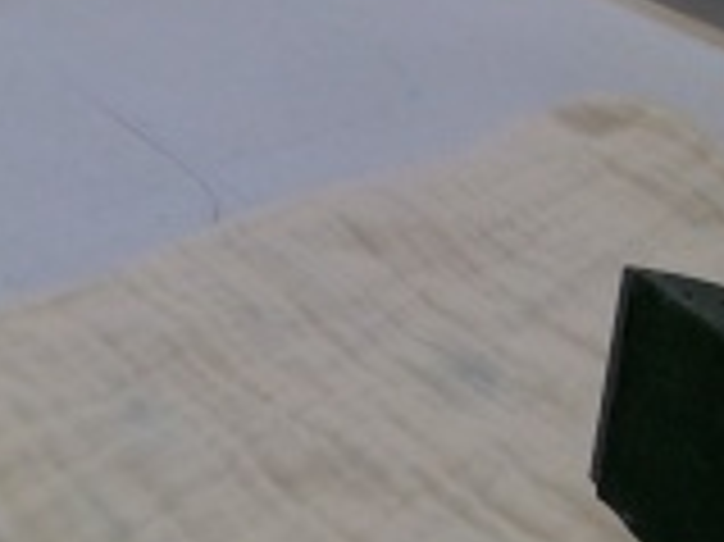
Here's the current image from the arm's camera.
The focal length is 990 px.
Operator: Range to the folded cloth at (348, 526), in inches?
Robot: 7.8 in
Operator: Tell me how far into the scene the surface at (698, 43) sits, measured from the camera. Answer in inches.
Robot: 20.6 in
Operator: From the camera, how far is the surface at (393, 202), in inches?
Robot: 11.6 in
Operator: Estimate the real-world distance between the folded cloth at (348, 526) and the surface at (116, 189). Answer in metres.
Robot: 0.120 m
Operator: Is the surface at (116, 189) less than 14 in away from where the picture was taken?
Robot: Yes
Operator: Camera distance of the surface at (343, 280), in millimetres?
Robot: 260 mm
